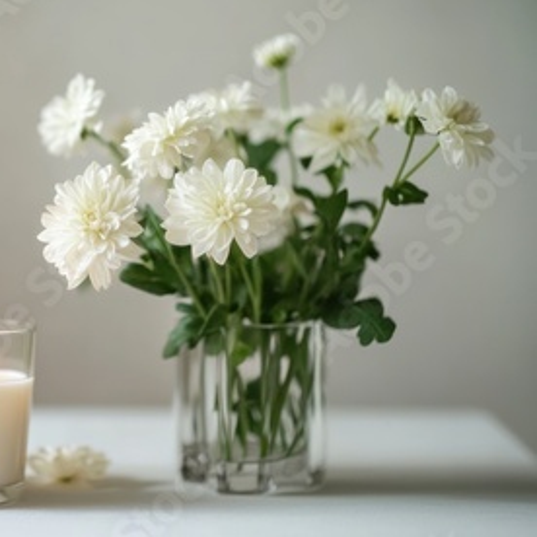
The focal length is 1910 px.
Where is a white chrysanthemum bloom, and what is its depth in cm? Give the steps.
Location: (92, 226)
Endpoints: (71, 288), (109, 166)
Size in pixels = sqrt((109 - 71)**2 + (288 - 166)**2) = 128 px
Actual size ~ 6.5 cm
Depth = focal length * actual size / size in pixels = 1910 * 6.5 / 128 = 97.0 cm
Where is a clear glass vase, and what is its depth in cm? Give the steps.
Location: (253, 409)
Endpoints: (238, 493), (271, 325)
Size in pixels = sqrt((271 - 238)**2 + (493 - 325)**2) = 171 px
Actual size ~ 9.4 cm
Depth = focal length * actual size / size in pixels = 1910 * 9.4 / 171 = 105.0 cm
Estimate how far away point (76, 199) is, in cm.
96.2
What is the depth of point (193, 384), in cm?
105.9
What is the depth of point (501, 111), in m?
1.42
